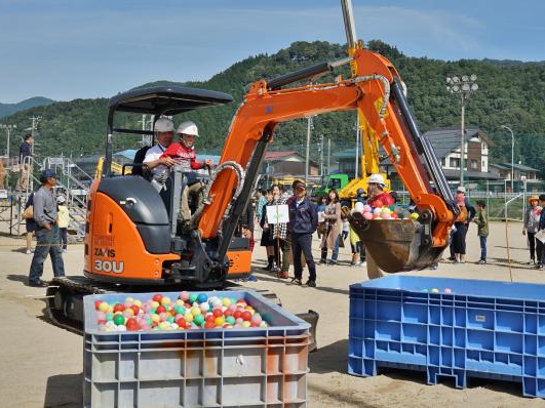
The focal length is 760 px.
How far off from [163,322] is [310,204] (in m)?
9.21

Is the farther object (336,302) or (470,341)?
(336,302)

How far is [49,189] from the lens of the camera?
1408cm

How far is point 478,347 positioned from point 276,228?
9.87m

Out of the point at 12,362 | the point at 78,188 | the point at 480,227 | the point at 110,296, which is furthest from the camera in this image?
the point at 78,188

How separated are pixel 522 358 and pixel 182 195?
439 cm

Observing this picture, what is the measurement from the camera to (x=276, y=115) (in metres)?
8.57

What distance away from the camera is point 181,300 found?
6.64 m

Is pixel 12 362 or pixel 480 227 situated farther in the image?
pixel 480 227

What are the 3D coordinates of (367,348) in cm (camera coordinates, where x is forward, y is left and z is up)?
(774, -97, -147)

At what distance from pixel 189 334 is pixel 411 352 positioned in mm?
3344

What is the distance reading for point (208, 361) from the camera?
4858 mm

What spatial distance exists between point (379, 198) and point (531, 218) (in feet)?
38.9

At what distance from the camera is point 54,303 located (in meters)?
11.0

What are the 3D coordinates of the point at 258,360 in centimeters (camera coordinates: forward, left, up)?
(493, 9, -102)

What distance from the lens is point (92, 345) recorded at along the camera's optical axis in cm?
475

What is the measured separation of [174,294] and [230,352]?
1.99 m

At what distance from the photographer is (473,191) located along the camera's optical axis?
56885 millimetres

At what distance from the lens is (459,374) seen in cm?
735

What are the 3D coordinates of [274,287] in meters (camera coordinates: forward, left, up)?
(14.70, -0.04, -1.62)

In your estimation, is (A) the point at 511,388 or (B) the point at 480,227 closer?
(A) the point at 511,388

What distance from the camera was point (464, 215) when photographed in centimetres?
731

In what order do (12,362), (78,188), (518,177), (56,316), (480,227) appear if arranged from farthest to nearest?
(518,177)
(78,188)
(480,227)
(56,316)
(12,362)
